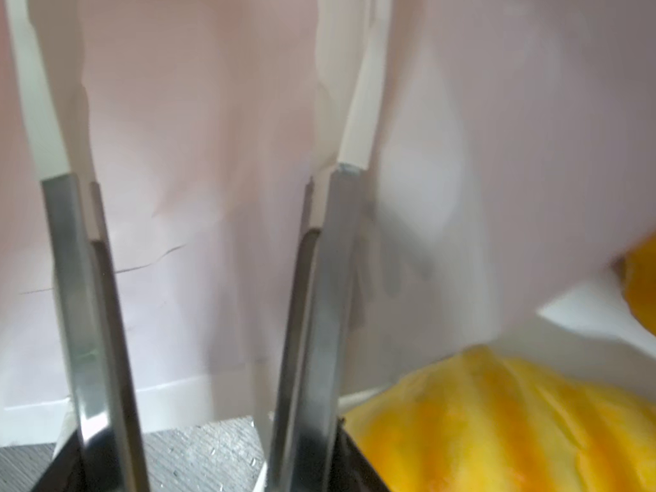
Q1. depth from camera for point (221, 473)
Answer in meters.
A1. It's roughly 0.22 meters from the lens.

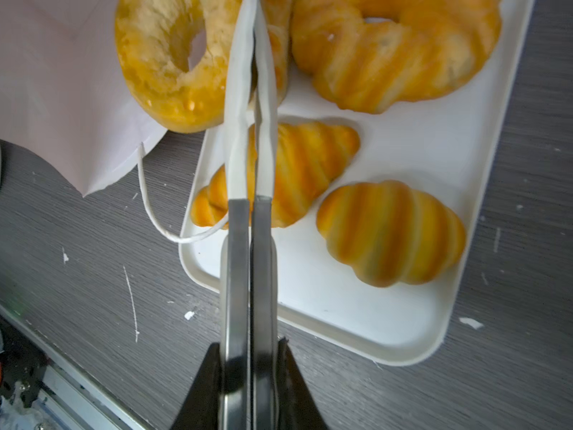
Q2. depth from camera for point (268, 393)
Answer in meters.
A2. It's roughly 0.07 meters from the lens.

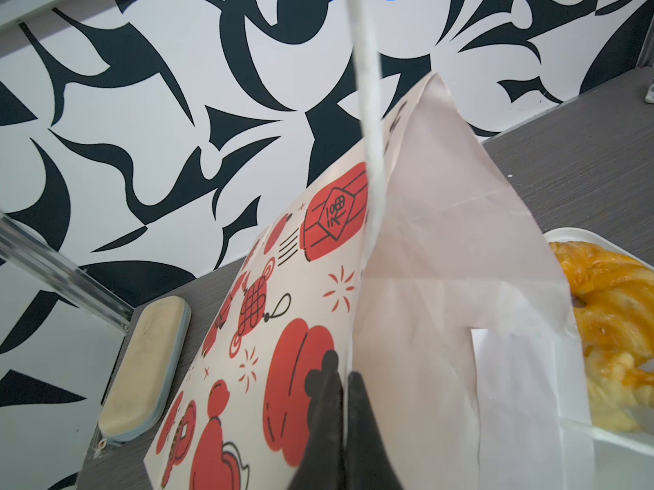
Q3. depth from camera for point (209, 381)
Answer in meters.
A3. It's roughly 0.17 meters from the lens.

